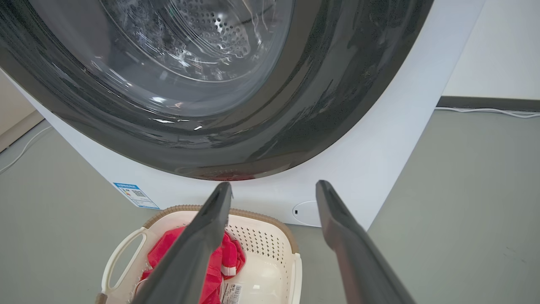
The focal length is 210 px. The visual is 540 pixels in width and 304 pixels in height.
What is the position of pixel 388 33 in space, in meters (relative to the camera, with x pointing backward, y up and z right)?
(-0.145, 0.085, 0.086)

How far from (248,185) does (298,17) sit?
0.944 feet

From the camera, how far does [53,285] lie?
1.529 ft

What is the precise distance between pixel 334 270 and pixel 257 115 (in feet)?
1.233

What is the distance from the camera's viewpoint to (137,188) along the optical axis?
1.616ft

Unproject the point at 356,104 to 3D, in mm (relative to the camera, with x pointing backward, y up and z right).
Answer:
(-191, 44, 81)

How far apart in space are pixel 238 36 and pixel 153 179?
35.7cm

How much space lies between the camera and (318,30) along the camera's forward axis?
159 mm

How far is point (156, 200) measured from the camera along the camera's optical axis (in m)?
0.526

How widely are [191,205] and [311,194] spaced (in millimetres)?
234

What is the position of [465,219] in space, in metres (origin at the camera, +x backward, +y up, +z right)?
(-0.457, -0.159, 0.455)

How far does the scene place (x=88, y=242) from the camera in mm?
535

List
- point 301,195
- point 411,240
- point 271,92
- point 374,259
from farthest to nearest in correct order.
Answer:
point 411,240, point 301,195, point 271,92, point 374,259

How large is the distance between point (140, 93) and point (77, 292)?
51.7cm

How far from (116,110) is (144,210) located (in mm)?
396

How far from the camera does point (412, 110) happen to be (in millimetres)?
222

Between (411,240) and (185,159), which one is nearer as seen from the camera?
(185,159)

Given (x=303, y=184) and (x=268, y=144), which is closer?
(x=268, y=144)

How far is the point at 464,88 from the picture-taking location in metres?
0.595

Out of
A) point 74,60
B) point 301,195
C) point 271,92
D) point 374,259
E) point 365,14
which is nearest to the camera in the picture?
point 374,259

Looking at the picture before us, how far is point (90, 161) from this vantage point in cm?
43.4

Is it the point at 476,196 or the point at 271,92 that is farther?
the point at 476,196

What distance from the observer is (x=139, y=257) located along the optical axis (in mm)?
362
